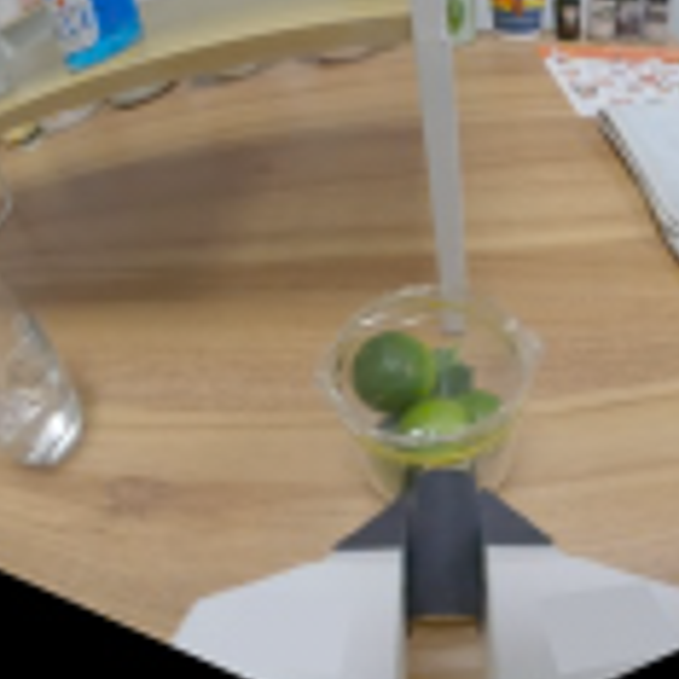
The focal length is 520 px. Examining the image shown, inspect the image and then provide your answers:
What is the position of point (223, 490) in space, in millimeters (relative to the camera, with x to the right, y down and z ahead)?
(-54, 70, 222)

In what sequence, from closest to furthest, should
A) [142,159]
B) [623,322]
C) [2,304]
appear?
[2,304] → [623,322] → [142,159]

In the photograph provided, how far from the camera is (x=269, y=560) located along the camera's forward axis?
197mm

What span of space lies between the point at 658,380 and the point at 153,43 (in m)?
0.27

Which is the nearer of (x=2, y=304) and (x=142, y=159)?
(x=2, y=304)

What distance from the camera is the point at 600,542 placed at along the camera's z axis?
6.64 inches

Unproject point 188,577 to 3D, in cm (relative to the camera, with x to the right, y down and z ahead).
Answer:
(-6.9, 10.5, 19.6)

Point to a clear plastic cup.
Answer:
(438, 397)

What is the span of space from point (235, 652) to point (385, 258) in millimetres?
255

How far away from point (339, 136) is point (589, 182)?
21.2 centimetres

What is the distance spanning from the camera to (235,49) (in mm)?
149

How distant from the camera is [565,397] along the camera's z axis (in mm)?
214

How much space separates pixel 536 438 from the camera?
0.20 metres

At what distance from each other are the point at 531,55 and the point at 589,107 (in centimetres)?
14.7

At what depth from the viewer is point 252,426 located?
241 millimetres

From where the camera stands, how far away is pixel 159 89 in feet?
1.88

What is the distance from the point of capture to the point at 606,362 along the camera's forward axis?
0.22m

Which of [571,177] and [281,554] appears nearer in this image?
[281,554]
